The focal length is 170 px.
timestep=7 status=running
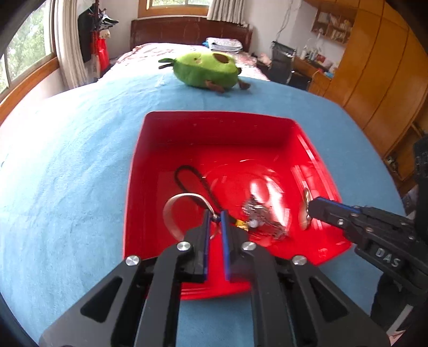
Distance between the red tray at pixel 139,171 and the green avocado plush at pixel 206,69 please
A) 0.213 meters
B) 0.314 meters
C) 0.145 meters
B
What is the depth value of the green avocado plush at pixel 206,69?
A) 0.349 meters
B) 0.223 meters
A
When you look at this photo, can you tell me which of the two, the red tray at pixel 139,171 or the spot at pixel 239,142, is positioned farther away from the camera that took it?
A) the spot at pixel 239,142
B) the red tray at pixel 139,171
A
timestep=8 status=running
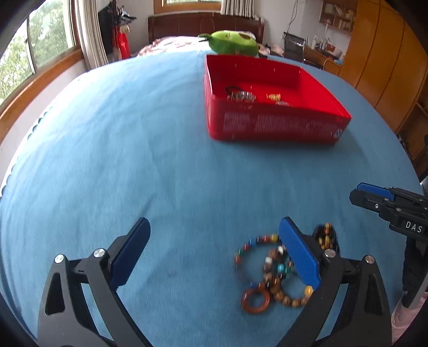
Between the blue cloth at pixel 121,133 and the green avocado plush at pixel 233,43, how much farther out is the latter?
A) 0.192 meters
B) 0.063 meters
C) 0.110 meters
A
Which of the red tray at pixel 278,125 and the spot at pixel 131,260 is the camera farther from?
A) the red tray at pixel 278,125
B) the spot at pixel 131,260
A
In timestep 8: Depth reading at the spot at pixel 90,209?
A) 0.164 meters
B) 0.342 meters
A
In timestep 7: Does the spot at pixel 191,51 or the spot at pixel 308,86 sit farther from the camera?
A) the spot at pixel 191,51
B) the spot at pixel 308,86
B
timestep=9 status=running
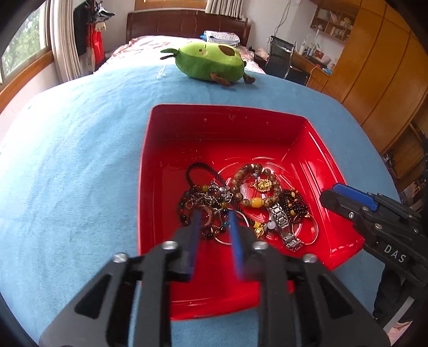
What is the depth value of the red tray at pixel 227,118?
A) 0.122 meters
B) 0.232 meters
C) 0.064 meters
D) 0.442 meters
B
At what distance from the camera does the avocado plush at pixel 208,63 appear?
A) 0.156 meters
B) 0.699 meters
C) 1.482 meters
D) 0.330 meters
D
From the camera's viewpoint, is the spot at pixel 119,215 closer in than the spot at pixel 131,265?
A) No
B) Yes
A
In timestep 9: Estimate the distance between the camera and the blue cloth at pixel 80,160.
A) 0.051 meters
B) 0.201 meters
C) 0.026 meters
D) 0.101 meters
B
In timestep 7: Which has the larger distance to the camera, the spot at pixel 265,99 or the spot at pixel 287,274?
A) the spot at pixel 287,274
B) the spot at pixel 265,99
B
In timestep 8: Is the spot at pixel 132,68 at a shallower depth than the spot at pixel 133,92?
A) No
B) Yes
A
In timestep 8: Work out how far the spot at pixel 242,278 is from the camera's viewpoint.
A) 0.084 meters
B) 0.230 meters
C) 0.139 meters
C
